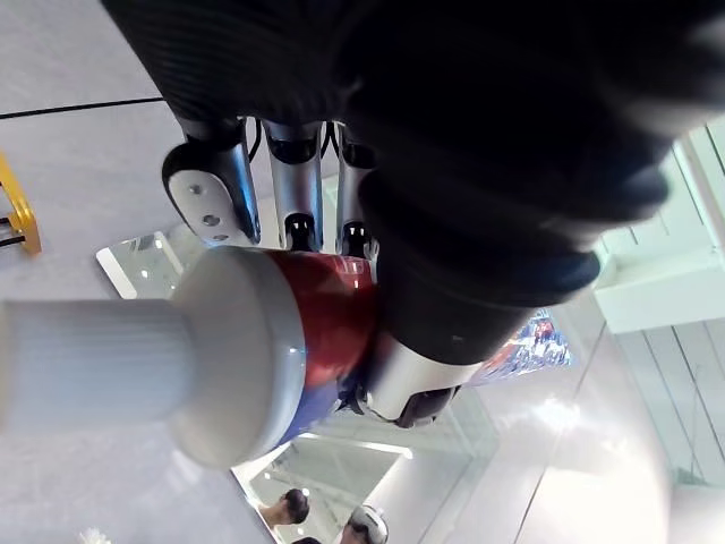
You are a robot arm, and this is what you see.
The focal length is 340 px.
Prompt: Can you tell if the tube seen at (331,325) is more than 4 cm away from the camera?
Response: yes

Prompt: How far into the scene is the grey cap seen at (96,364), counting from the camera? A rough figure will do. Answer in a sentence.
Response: The grey cap seen at (96,364) lies at roughly 6 cm from the camera.

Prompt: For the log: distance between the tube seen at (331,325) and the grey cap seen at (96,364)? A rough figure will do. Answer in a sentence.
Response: The actual distance between the tube seen at (331,325) and the grey cap seen at (96,364) is close to 4 cm.

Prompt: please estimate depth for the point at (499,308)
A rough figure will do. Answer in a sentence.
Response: The distance between the lens and the point at (499,308) is 6 cm.

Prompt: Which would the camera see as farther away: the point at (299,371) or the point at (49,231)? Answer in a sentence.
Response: In terms of distance to the camera, between the point at (299,371) and the point at (49,231) the larger belongs to the point at (49,231).

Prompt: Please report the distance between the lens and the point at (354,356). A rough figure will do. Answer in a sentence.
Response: From the lens, the point at (354,356) is about 8 cm away.

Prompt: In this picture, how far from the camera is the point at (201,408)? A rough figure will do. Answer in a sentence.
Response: Looking through the camera, the point at (201,408) is about 7 cm away.

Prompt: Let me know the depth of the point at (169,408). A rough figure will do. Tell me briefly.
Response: The depth at the point at (169,408) is 6 cm.

